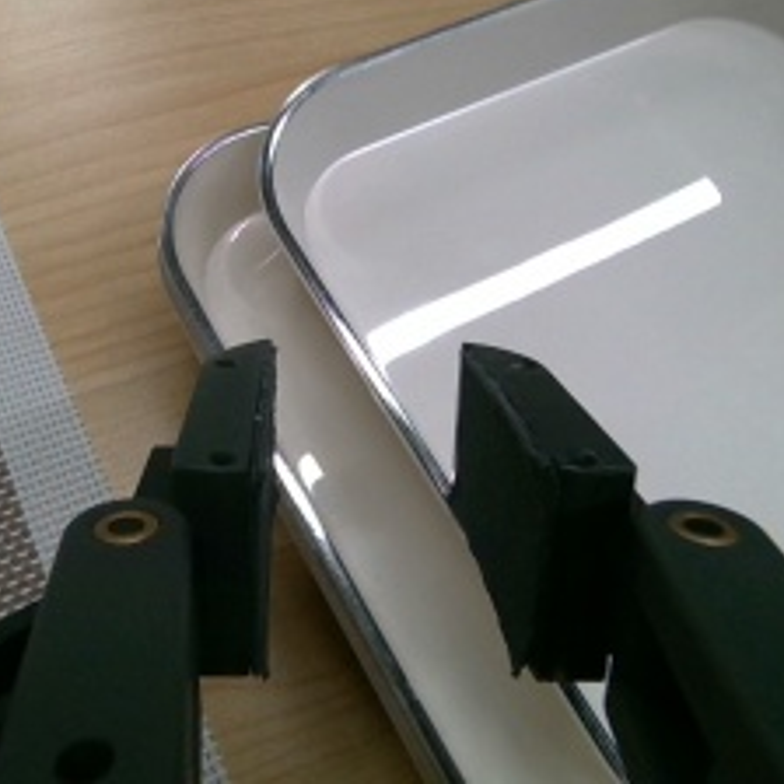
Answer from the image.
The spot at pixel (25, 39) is 0 millimetres above the table.
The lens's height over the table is 129 millimetres.
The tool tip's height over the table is 32 millimetres.
